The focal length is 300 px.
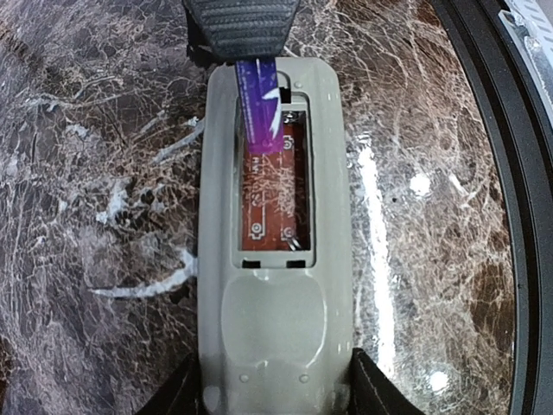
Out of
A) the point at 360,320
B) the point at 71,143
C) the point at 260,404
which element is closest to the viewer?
the point at 260,404

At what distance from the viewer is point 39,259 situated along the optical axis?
0.353ft

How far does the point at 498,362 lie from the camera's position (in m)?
0.090

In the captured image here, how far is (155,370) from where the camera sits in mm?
97

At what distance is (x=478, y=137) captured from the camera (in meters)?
0.111

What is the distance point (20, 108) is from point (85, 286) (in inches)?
4.73

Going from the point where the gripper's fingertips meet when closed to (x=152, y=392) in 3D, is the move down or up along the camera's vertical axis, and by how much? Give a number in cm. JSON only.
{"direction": "down", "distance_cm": 1.8}

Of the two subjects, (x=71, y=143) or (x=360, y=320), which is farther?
(x=71, y=143)

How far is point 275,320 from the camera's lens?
0.261 ft

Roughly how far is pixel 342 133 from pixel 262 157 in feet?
0.094

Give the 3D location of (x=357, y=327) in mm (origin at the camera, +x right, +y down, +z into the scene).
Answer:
(32, 43, 98)

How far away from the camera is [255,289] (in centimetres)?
8.2

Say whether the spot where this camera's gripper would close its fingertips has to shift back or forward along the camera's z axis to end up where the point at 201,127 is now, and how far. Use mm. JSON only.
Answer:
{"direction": "forward", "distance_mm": 24}

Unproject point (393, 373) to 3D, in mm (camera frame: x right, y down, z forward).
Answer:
(47, 62, 93)

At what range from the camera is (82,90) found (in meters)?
0.125

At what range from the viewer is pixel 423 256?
4.02 inches

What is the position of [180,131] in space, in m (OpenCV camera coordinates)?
(-0.037, -0.032, 0.117)

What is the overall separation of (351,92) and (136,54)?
0.108 meters

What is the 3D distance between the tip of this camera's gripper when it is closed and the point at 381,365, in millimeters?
40

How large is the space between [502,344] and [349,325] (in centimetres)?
8.1

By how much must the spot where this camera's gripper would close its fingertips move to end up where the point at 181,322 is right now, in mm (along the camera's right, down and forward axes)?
(-35, -12, 8)

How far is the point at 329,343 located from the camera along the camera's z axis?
0.260 ft

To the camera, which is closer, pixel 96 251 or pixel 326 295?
pixel 326 295

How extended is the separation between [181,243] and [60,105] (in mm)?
105

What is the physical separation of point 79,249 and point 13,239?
0.048 meters

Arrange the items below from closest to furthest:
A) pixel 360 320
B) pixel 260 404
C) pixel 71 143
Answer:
pixel 260 404 < pixel 360 320 < pixel 71 143

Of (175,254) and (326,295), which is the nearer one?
(326,295)
